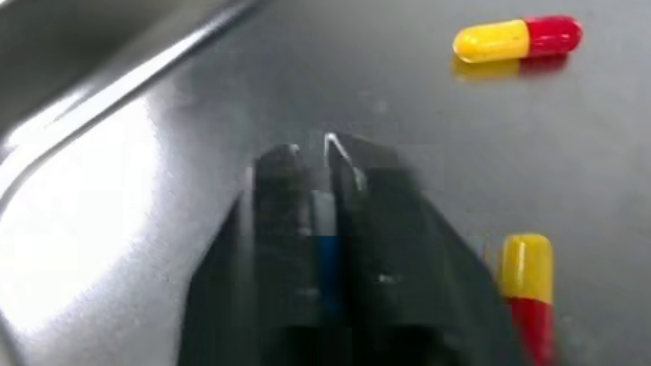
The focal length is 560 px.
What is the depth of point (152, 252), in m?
0.105
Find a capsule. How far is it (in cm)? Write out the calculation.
Pixel: (538, 36)
Edges: (453, 45), (581, 33)
Size in the image = sqrt((581 - 453)^2 + (45 - 33)^2) = 129 px
True size ≈ 2.5 cm
Depth = focal length * true size / size in the image = 560 * 2.5 / 129 = 10.9 cm
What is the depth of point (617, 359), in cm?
8.5
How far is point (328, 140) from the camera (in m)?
0.108
